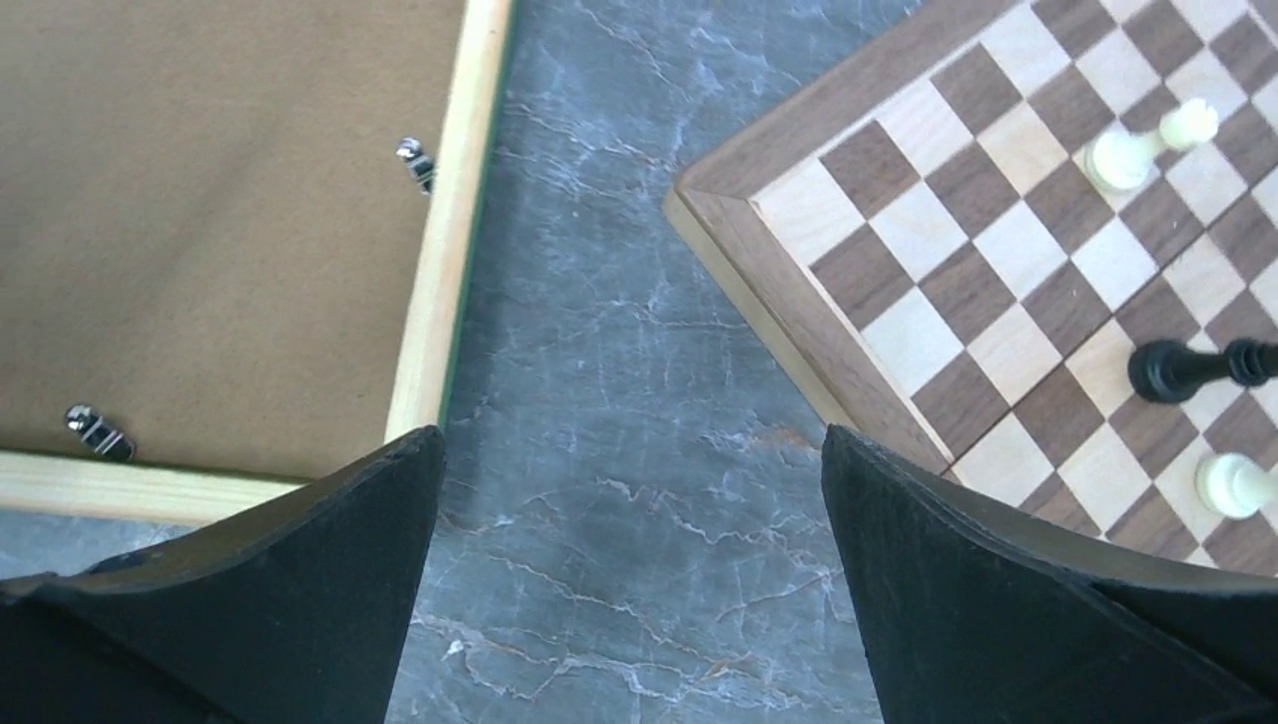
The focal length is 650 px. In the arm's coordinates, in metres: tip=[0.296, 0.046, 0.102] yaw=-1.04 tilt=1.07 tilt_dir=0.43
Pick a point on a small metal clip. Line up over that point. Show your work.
Small metal clip: at (104, 438)
Spot straight below the gripper: (589, 453)
Gap right in the picture ≈ -0.160 m
Gap up in the picture ≈ 0.004 m
Picture right, in the arm's axes = (cos(yaw), sin(yaw)) = (cos(-1.04), sin(-1.04)) = (0.506, -0.862)
Picture up, in the arm's axes = (-sin(yaw), cos(yaw)) = (0.862, 0.506)
Move = gap right × picture right + gap up × picture up = -0.160 × (0.506, -0.862) + 0.004 × (0.862, 0.506) = (-0.078, 0.140) m
Target = tip + move = (0.296, 0.046) + (-0.078, 0.140) = (0.218, 0.186) m
Distance to move = √((-0.078)² + 0.140²) = 0.160 m
Lined up already (within 0.02 m)? 0.160 ≥ 0.02, so no
